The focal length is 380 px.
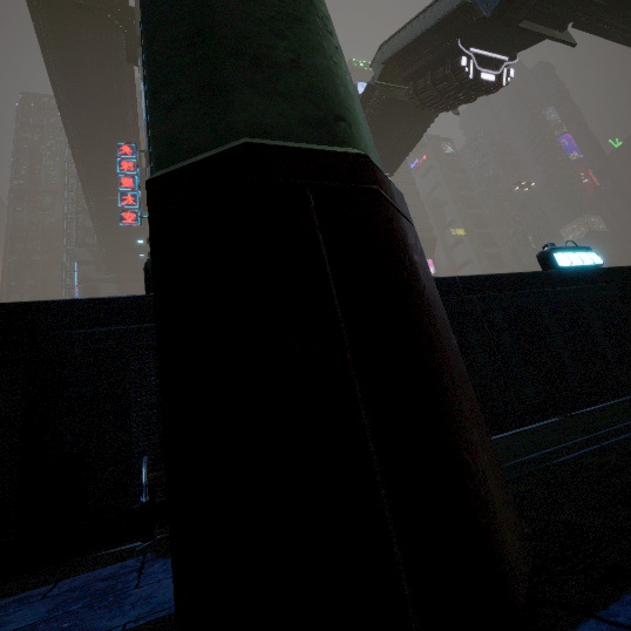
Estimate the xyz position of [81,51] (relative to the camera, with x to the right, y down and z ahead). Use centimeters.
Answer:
(-1659, -1886, 2575)

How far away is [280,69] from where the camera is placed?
111 centimetres

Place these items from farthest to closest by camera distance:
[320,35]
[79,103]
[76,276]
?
[76,276]
[79,103]
[320,35]

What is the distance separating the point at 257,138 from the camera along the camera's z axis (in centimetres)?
97

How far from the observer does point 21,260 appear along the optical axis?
77.8 m

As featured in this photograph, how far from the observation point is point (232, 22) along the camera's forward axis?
1.11 meters

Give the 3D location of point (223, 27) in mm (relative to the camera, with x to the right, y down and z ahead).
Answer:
(-278, -877, 1091)

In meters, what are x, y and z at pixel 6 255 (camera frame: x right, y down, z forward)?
(-62.93, -12.57, 76.72)

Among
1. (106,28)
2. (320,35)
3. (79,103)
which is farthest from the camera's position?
(79,103)

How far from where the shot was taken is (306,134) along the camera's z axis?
3.43 feet

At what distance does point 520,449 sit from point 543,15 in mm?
19271

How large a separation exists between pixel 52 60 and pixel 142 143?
44338 mm

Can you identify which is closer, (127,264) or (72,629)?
(72,629)

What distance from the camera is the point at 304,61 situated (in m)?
1.16

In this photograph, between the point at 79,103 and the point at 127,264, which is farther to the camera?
the point at 127,264

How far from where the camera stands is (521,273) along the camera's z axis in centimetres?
554

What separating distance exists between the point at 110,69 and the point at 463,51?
25814 millimetres

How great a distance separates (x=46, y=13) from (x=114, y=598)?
3414cm

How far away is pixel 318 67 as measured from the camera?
46.2 inches

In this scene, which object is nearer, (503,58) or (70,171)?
(503,58)

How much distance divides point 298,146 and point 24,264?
9798 centimetres

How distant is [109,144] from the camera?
33802mm

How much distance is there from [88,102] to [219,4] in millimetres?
37348
